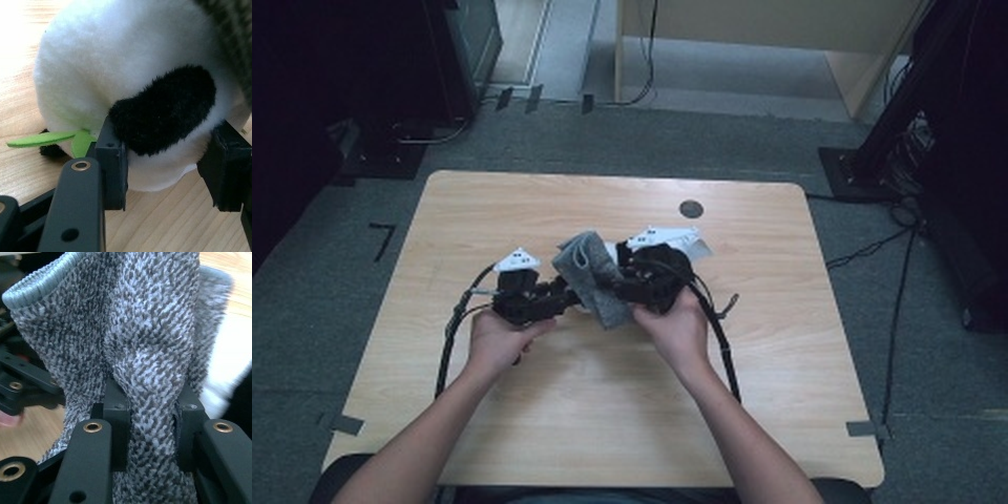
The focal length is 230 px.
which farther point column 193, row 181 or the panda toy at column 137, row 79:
point column 193, row 181
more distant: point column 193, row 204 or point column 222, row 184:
point column 193, row 204
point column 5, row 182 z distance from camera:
14.6 cm
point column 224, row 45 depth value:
8.8 cm
